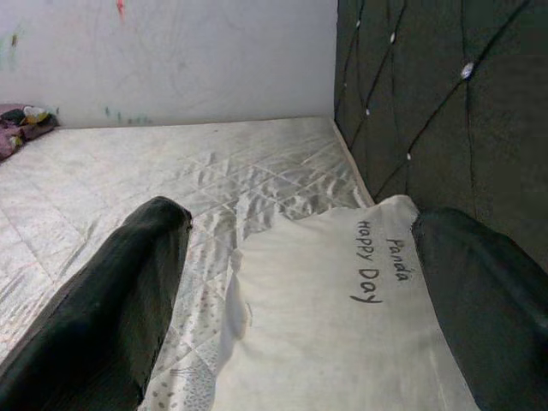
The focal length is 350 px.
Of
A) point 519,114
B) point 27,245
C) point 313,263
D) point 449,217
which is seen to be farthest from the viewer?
point 27,245

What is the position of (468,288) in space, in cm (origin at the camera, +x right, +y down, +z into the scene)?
(4.3, 1.9, 7.8)

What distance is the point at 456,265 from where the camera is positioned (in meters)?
0.08

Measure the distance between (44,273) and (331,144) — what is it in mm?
805

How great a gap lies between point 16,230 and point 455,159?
0.90 meters

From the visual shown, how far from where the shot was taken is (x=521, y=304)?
63mm

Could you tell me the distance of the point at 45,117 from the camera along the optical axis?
1272mm

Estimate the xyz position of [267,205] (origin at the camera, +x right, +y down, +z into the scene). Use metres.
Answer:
(-0.018, 0.010, 0.829)

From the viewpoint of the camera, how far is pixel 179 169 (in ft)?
3.30

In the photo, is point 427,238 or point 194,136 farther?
point 194,136

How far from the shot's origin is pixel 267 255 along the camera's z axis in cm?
47.7

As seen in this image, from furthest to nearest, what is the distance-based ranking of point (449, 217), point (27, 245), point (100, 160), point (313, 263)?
point (100, 160) > point (27, 245) > point (313, 263) > point (449, 217)

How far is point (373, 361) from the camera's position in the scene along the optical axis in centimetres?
32.1

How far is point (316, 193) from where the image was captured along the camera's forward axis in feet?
2.81

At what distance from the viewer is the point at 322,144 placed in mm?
1080

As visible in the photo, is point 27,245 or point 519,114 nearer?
point 519,114

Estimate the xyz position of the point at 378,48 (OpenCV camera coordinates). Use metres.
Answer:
(0.216, -0.319, 0.725)

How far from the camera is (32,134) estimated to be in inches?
48.40

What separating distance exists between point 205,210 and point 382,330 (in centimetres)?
56.2

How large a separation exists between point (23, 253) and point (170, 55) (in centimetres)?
78.5

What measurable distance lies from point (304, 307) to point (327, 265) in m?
0.08

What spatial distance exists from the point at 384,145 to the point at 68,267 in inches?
26.71

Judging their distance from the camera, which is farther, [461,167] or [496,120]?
[461,167]
